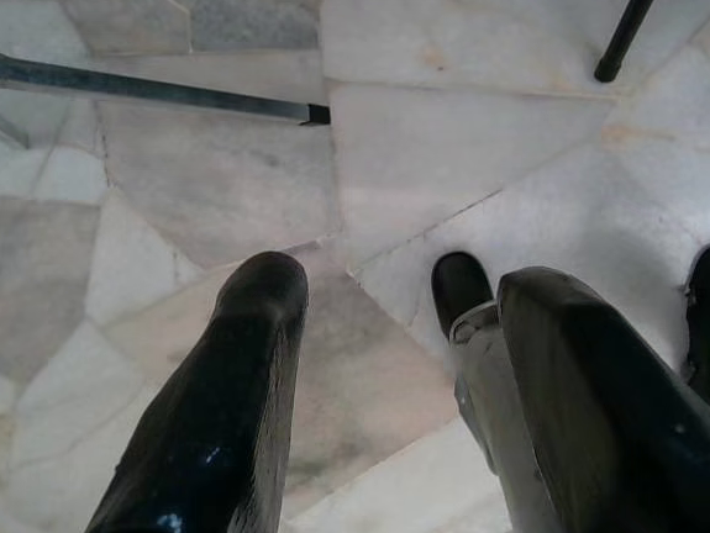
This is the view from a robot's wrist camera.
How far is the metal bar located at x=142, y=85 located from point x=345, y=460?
Looks like 20.0 in.

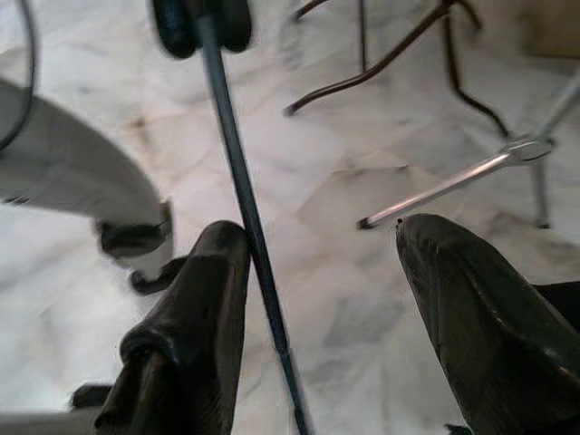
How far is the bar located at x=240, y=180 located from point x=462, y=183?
Looks like 28.4 in.

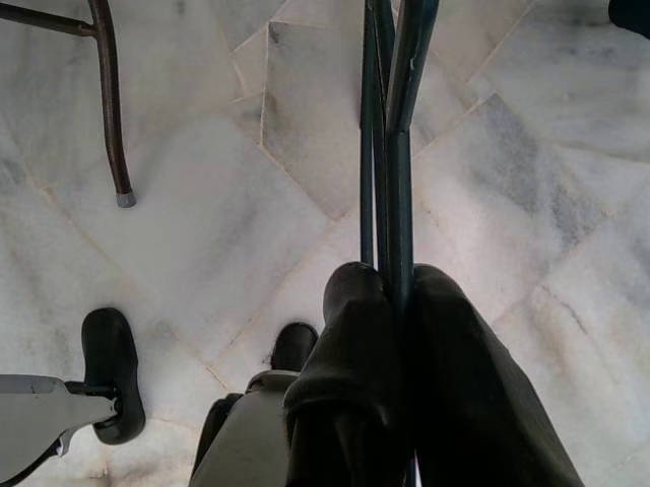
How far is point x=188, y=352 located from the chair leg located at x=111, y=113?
Looks like 13.7 in.

